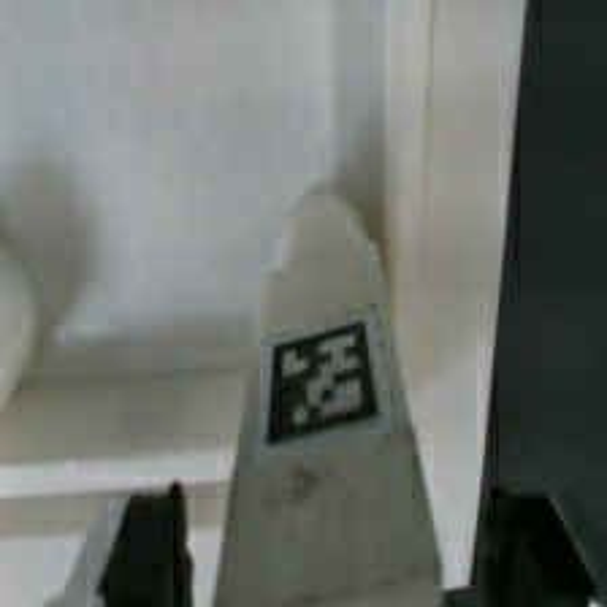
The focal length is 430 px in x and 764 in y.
depth of pixel (90, 231)
Reply in plain English. Answer: About 138 millimetres from the camera.
Please tell me the depth of pixel (350, 285) as seen from the camera. Reply in plain English. Answer: 100 millimetres or so.
Camera-to-pixel (380, 407) range? Reply in plain English. Answer: Roughly 75 millimetres.
Give the depth of pixel (239, 275) relative to the camera. Reply in plain English. Answer: 141 millimetres from the camera.
I'd like the distance from the camera to pixel (28, 228). Reply in plain English. Answer: Estimated at 138 millimetres.
How far away does pixel (33, 163) sit from the point where this was shot? Reply in plain English. Answer: It's 133 millimetres away.
Estimate the distance between the camera and pixel (340, 147). Reply in plain English. Answer: Pixel (340, 147) sits about 131 millimetres away.
